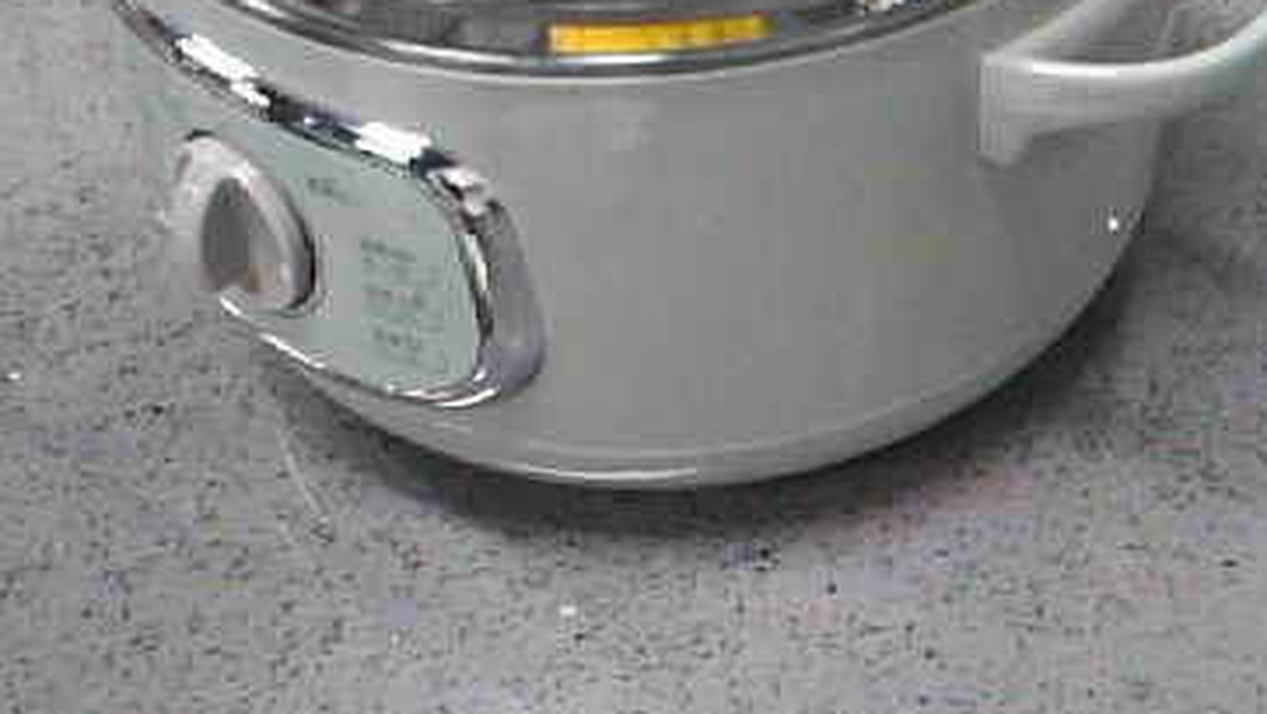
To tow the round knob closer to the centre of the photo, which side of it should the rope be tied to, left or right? right
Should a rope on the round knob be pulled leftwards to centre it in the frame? no
